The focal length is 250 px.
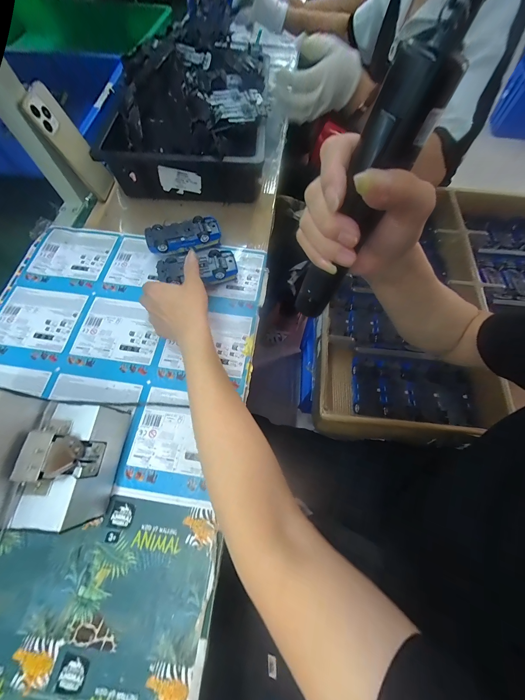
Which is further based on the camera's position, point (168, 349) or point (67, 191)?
point (67, 191)

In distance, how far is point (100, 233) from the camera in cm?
50.0

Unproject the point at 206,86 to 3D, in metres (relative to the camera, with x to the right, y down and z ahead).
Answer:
(-0.112, -0.532, 0.499)

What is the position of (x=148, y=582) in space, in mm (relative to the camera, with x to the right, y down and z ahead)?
(-133, 270, 291)

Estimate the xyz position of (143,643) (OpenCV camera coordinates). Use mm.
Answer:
(-129, 319, 273)

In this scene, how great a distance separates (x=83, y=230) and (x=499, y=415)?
33.90 inches

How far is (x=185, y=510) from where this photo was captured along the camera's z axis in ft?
1.045

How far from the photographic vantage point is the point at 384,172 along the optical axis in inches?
5.56

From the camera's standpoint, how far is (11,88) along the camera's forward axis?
1.245ft

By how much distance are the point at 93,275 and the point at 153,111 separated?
12.68 inches

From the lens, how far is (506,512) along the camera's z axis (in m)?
0.290

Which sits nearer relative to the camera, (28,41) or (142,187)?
(142,187)

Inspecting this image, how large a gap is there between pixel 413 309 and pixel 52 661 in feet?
1.851

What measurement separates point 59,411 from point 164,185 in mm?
469

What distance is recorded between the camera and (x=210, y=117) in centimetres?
47.2

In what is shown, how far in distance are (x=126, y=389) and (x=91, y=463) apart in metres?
0.120

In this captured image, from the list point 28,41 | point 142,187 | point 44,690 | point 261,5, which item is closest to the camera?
point 44,690

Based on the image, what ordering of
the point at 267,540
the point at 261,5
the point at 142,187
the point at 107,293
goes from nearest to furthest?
the point at 267,540 < the point at 107,293 < the point at 142,187 < the point at 261,5

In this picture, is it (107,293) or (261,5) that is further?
(261,5)

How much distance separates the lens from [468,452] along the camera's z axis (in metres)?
0.332

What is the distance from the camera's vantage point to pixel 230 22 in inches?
27.69

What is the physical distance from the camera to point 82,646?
272 mm

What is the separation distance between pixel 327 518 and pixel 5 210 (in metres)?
0.981
